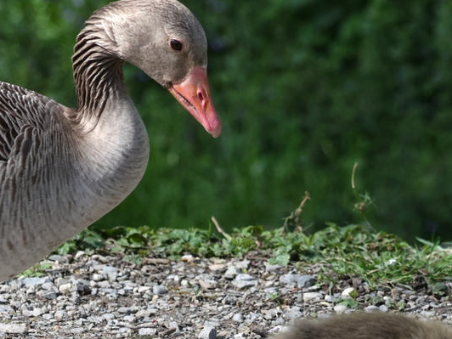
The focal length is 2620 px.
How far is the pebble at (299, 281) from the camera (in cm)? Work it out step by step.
Endpoints: (278, 279), (315, 282)
Actual size ~ 16.8 cm
Apparent size = sqrt((315 - 278)**2 + (282 - 279)**2) = 37 px
Distance = focal length * actual size / apparent size = 2620 * 16.8 / 37 = 1189.6 cm
